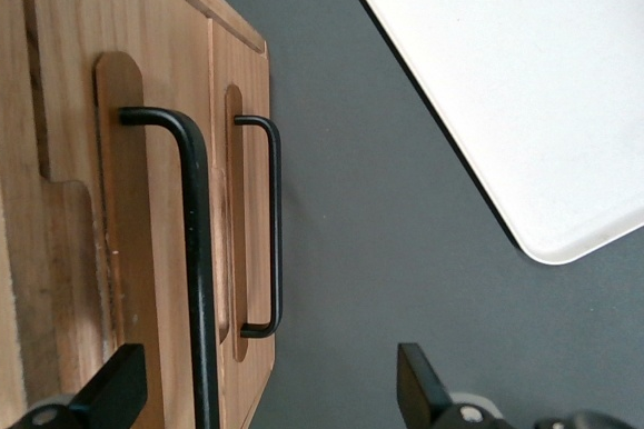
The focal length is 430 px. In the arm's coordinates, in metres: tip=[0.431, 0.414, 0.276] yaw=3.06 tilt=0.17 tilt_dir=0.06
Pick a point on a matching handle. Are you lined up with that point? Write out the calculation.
Matching handle: at (251, 329)
Spot straight below the gripper: (332, 213)
Offset right in the image ~ -0.051 m
Offset up in the image ~ -0.067 m
Image right, in the arm's axes = (cos(yaw), sin(yaw)) = (cos(3.06), sin(3.06)) = (-0.997, 0.082)
Image up, in the arm's axes = (-sin(yaw), cos(yaw)) = (-0.082, -0.997)
Move = offset right * image right + offset up * image up = -0.051 * (-0.997, 0.082) + (-0.067) * (-0.082, -0.997) = (0.056, 0.063) m
Target = tip + move = (0.431, 0.414) + (0.056, 0.063) = (0.487, 0.477) m
Length of the move = sqrt(0.056**2 + 0.063**2) = 0.084 m
Lined up (within 0.02 m)? 0.084 >= 0.02, so no
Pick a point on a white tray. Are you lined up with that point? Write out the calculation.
White tray: at (516, 32)
Spot straight below the gripper: (332, 213)
Offset right in the image ~ 0.167 m
Offset up in the image ~ 0.168 m
Image right, in the arm's axes = (cos(yaw), sin(yaw)) = (cos(3.06), sin(3.06)) = (-0.997, 0.082)
Image up, in the arm's axes = (-sin(yaw), cos(yaw)) = (-0.082, -0.997)
Move = offset right * image right + offset up * image up = 0.167 * (-0.997, 0.082) + 0.168 * (-0.082, -0.997) = (-0.180, -0.154) m
Target = tip + move = (0.431, 0.414) + (-0.180, -0.154) = (0.251, 0.260) m
Length of the move = sqrt((-0.180)**2 + (-0.154)**2) = 0.237 m
Lined up (within 0.02 m)? 0.237 >= 0.02, so no
